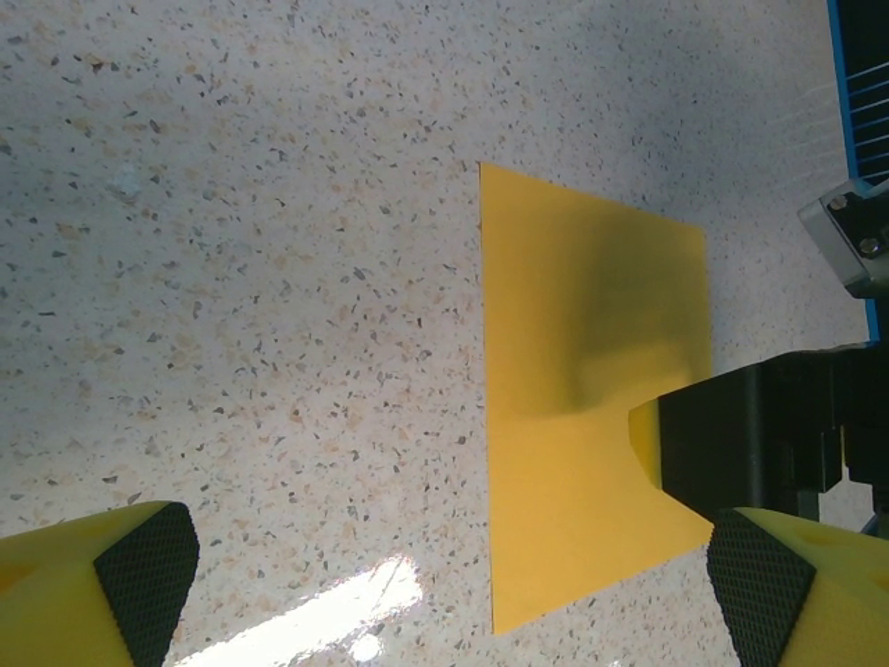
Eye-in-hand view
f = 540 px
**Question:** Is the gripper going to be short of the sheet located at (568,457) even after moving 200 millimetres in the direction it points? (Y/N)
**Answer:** N

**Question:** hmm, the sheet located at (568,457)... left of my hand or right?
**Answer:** Right!

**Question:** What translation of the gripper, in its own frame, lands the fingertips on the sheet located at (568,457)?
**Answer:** 53 millimetres to the right / 89 millimetres down / 127 millimetres forward

